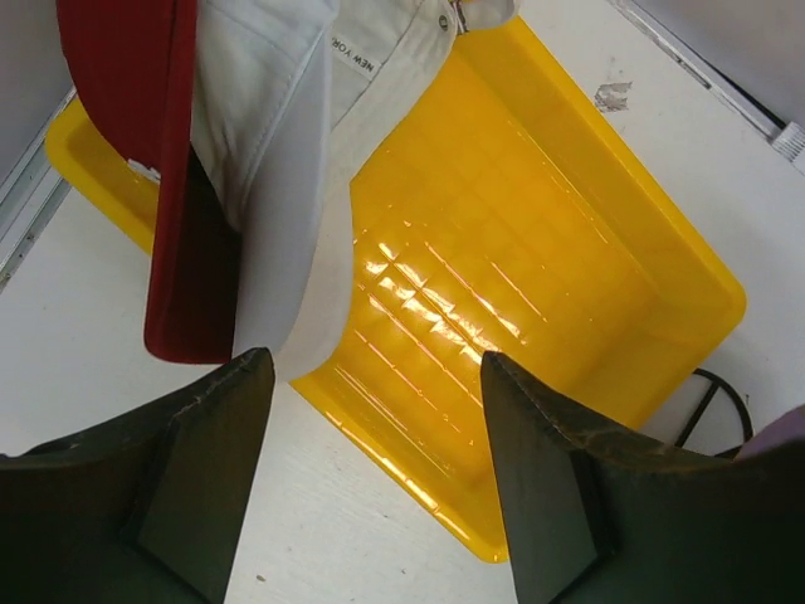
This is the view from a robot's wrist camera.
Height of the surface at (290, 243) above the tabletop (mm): 169
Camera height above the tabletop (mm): 351
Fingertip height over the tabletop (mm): 205
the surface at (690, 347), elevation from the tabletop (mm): 54
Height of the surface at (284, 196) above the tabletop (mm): 167
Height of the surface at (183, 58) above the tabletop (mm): 179
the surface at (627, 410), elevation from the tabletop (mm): 54
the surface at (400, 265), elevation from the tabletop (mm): 0
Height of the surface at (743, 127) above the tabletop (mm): 0
